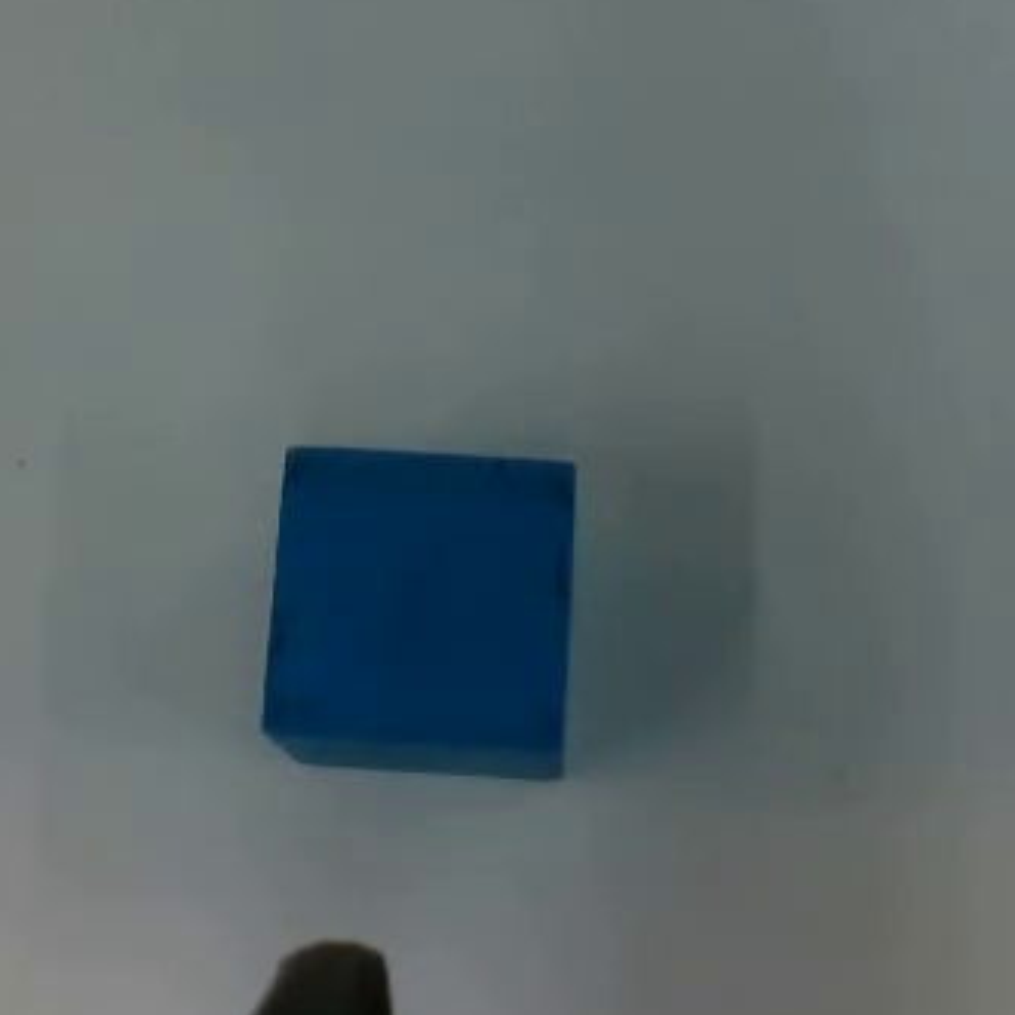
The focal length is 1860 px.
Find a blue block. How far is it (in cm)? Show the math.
Position in the image: (421, 611)
Edges: (273, 601), (572, 622)
Apparent size = sqrt((572 - 273)**2 + (622 - 601)**2) = 300 px
True size ~ 5.0 cm
Depth = focal length * true size / apparent size = 1860 * 5.0 / 300 = 31.0 cm
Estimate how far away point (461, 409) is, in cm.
37.2
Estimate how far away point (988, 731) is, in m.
0.351
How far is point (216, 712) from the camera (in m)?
0.359
